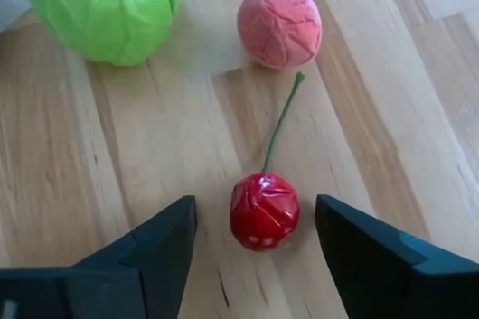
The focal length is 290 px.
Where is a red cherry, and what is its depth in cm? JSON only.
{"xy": [265, 205], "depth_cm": 9.4}
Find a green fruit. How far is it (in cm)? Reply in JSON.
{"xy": [112, 25], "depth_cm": 9.0}
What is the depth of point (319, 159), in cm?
11.6
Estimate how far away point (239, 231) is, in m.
0.096
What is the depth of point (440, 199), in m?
0.116
